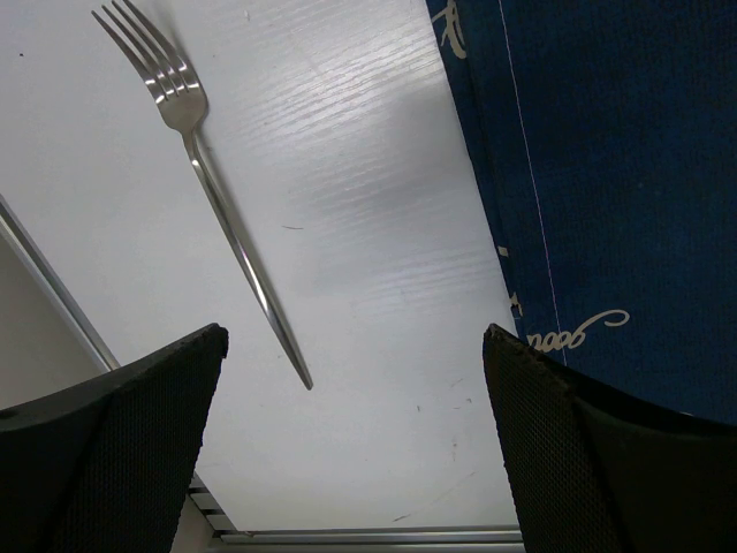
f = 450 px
Who is nearer to the camera, the surface at column 294, row 173 or the metal rail at pixel column 369, row 536?
the surface at column 294, row 173
Estimate the camera's range to the surface at column 99, row 506.
~8.2 centimetres
how far apart the metal rail at pixel column 369, row 536 and the surface at column 576, row 406
~32.8 centimetres
How far is the surface at column 317, row 525 from me, looking through this camera?
~36.5 centimetres
Is the surface at column 576, row 406 or is the surface at column 70, row 247 the farther one from the camera?
the surface at column 70, row 247
By how much does the camera's distance to the surface at column 206, row 303 exceed its distance to the surface at column 527, row 176?
~8.2 centimetres
How far is it from the surface at column 294, row 173 over to the surface at column 206, row 303?
~10.7 centimetres
